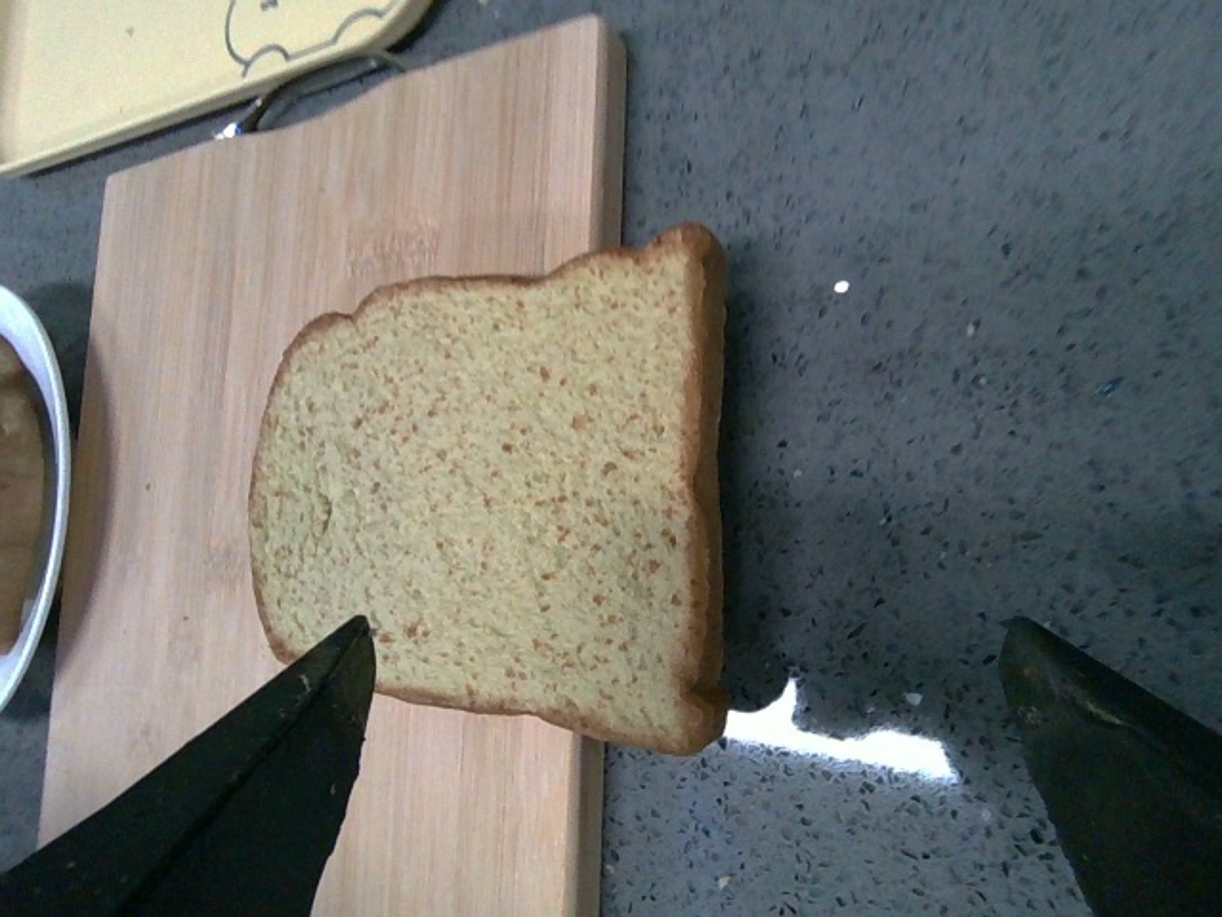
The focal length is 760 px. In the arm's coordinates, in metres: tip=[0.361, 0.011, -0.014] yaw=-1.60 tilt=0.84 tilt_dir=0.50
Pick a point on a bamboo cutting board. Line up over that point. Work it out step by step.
Bamboo cutting board: pixel (478, 163)
Going straight down, the gripper lands at: (826, 625)
Offset right in the image ≈ -0.090 m
Offset up in the image ≈ 0.129 m
Image right, in the arm's axes = (cos(yaw), sin(yaw)) = (cos(-1.60), sin(-1.60)) = (-0.029, -1.000)
Image up, in the arm's axes = (-sin(yaw), cos(yaw)) = (1.000, -0.029)
Move = offset right × image right + offset up × image up = -0.090 × (-0.029, -1.000) + 0.129 × (1.000, -0.029) = (0.132, 0.086) m
Target = tip + move = (0.361, 0.011) + (0.132, 0.086) = (0.493, 0.097) m
Distance to move = √(0.132² + 0.086²) = 0.158 m
Lined up before moving (within 0.02 m)? 0.158 ≥ 0.02, so no
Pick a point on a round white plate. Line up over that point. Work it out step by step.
Round white plate: pixel (23, 329)
Going straight down, the gripper lands at: (826, 625)
Offset right in the image ≈ -0.304 m
Offset up in the image ≈ 0.108 m
Image right, in the arm's axes = (cos(yaw), sin(yaw)) = (cos(-1.60), sin(-1.60)) = (-0.029, -1.000)
Image up, in the arm's axes = (-sin(yaw), cos(yaw)) = (1.000, -0.029)
Move = offset right × image right + offset up × image up = -0.304 × (-0.029, -1.000) + 0.108 × (1.000, -0.029) = (0.117, 0.301) m
Target = tip + move = (0.361, 0.011) + (0.117, 0.301) = (0.478, 0.312) m
Distance to move = √(0.117² + 0.301²) = 0.323 m
Lined up before moving (within 0.02 m)? 0.323 ≥ 0.02, so no
